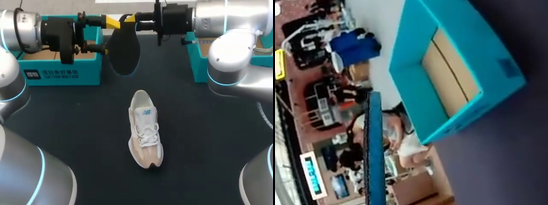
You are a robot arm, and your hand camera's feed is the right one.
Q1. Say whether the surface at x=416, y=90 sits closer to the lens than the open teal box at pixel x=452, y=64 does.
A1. Nope.

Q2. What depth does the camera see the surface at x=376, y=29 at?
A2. About 3390 millimetres from the camera.

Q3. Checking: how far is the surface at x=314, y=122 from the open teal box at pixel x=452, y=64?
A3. ~6819 millimetres

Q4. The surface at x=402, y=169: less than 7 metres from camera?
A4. Yep.

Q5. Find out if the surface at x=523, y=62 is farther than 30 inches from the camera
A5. Nope.

